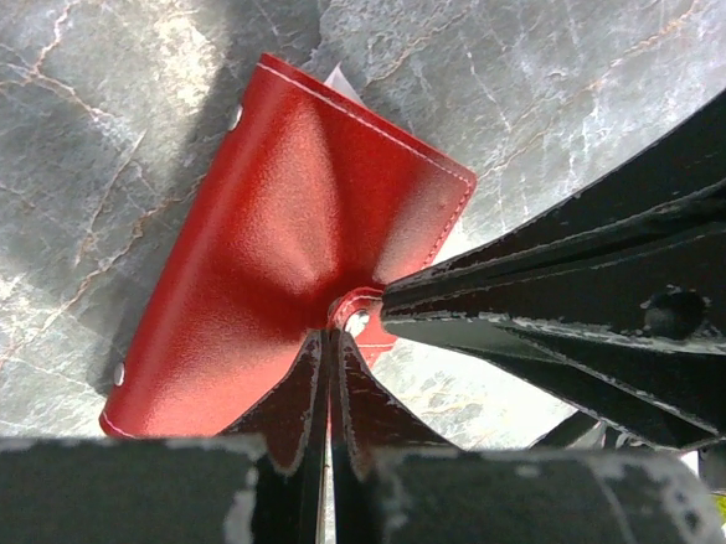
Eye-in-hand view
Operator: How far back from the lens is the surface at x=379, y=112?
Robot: 15.2 cm
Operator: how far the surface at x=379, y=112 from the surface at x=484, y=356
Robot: 7.3 cm
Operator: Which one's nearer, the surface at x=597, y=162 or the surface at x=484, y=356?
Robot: the surface at x=484, y=356
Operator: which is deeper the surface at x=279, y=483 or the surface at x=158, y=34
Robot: the surface at x=158, y=34
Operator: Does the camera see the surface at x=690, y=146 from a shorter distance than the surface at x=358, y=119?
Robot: yes
